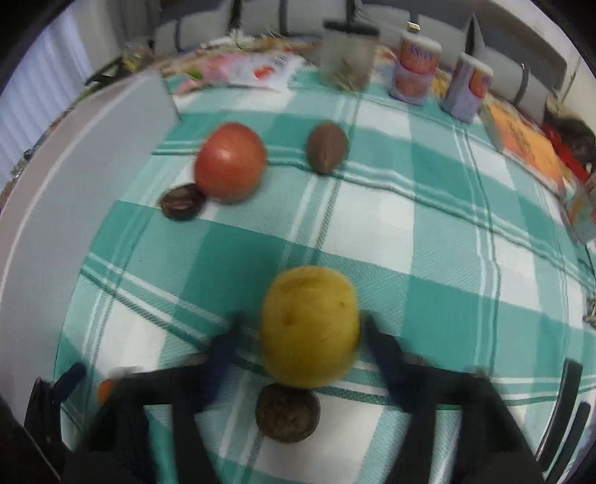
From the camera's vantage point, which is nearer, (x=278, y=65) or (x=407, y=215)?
(x=407, y=215)

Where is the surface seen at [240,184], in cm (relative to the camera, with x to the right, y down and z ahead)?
(-4.5, -5.3, 15.9)

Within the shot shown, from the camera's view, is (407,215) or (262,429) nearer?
(262,429)

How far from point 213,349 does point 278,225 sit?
4.73 inches

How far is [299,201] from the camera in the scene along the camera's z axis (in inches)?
7.56

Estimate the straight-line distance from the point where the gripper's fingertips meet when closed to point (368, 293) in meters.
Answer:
0.057

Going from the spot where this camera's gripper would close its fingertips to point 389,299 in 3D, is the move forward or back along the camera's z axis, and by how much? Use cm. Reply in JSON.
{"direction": "forward", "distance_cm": 2.8}

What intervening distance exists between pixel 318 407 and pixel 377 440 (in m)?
0.059

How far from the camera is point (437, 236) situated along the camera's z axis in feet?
0.582

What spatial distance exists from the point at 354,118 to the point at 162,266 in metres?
0.272

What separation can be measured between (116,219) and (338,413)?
285 mm

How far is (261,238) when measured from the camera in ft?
0.584

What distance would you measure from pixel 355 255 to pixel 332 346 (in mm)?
92

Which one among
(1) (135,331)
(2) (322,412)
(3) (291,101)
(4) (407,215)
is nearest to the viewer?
(2) (322,412)

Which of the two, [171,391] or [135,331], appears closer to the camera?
[171,391]

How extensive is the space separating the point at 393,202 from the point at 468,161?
0.522ft

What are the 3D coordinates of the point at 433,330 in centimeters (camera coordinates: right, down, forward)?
(9.9, 5.6, 14.6)

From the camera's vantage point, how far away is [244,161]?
5.92 inches

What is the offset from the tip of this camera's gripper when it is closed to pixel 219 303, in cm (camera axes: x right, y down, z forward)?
(-6.0, -0.2, 2.8)

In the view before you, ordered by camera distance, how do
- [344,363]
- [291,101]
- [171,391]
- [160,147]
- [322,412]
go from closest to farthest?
[171,391] < [344,363] < [322,412] < [160,147] < [291,101]

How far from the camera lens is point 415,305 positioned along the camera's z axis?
155 mm

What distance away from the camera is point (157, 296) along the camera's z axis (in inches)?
6.30

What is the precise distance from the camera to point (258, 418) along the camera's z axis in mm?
112

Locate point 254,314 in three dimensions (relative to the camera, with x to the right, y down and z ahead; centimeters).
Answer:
(-3.2, 4.0, 15.4)

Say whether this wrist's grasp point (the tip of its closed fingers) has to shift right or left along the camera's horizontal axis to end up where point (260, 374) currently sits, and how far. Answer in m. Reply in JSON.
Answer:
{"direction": "left", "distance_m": 0.028}

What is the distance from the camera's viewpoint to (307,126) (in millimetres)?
239

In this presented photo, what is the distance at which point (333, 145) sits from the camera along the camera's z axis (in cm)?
18.2
